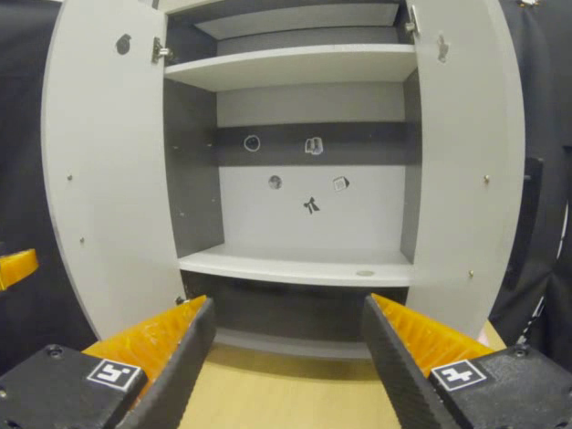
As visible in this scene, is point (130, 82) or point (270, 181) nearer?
point (130, 82)

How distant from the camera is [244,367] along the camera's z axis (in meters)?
0.198

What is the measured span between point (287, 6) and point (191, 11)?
5.9 cm

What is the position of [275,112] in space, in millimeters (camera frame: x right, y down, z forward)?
(-8, -90, 217)

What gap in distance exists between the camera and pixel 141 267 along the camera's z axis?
14.6 cm

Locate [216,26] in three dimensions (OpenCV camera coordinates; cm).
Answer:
(-5.0, -14.9, 16.3)

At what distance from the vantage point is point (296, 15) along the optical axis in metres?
0.149

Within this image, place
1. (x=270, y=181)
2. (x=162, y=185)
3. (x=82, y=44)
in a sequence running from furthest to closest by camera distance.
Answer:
(x=270, y=181) > (x=162, y=185) > (x=82, y=44)

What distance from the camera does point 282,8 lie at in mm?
136

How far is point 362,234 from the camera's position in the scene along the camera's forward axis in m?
0.228

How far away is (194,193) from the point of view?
0.203 m

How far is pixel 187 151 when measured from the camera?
0.187 metres

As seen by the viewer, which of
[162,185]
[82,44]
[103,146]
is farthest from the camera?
[162,185]

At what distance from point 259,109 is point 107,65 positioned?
0.136 metres

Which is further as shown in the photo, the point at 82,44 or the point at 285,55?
the point at 285,55

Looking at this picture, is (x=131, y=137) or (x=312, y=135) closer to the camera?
(x=131, y=137)

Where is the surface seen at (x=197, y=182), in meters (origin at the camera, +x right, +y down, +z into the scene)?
(-0.065, -0.026, 0.205)

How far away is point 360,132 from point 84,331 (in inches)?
19.37

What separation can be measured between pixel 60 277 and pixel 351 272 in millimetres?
403

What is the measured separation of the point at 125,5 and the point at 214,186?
0.559ft

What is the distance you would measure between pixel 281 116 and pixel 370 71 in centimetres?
8.7

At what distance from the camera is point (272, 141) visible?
0.736ft

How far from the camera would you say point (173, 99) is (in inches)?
6.25
